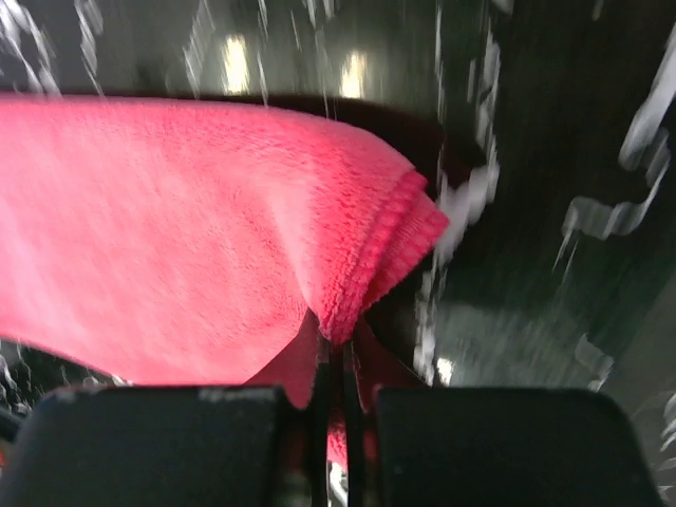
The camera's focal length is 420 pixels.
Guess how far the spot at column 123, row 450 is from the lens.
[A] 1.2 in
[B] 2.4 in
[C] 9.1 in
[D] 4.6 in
A

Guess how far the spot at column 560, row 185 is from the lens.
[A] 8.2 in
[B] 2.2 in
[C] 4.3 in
C

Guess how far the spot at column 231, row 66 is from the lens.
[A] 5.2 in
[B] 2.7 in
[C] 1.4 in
A

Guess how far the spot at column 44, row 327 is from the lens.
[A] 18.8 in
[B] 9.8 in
B

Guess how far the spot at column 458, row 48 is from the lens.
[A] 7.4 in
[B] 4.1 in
B

